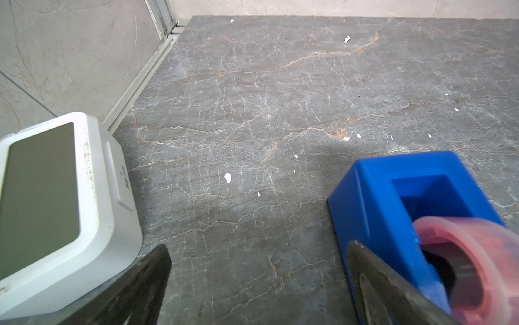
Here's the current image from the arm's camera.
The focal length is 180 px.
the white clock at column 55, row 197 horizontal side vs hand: left
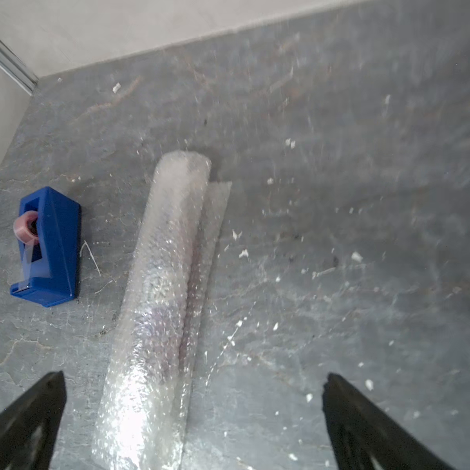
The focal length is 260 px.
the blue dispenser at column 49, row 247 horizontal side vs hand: left
